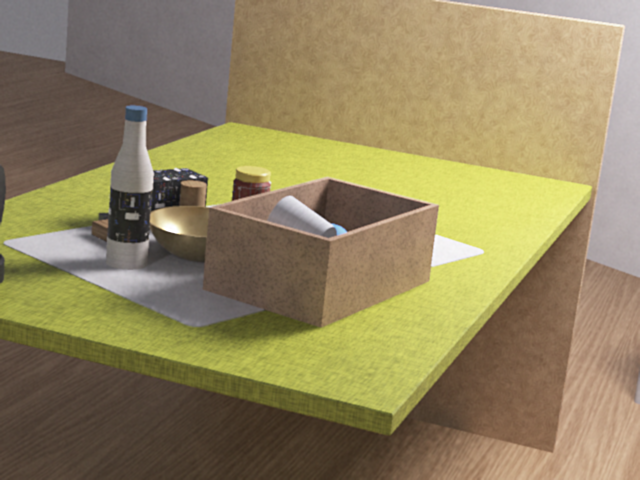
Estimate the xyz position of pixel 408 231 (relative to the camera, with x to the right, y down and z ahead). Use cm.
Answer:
(12.7, -1.2, 189.7)

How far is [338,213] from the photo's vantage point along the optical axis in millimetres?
2053

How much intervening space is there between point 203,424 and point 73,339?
1.27 metres

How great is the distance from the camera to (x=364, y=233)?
70.39 inches

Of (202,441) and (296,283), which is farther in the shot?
(202,441)

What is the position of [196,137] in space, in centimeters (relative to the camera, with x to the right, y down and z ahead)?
(-26.3, -21.9, 281.7)

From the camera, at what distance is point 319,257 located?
68.13 inches

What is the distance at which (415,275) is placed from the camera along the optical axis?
76.76 inches

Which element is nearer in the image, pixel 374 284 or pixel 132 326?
pixel 132 326

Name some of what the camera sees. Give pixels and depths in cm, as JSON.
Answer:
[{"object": "bottle", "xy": [130, 197], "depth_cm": 187.0}]

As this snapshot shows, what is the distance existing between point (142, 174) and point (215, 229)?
0.465ft

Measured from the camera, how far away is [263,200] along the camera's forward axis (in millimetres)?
1911

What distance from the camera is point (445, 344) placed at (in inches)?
68.54

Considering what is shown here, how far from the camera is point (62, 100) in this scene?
6168mm

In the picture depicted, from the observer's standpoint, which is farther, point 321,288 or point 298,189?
point 298,189

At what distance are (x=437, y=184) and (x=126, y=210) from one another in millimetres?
908

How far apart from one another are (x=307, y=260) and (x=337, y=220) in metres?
0.32

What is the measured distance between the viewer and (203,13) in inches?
233.92
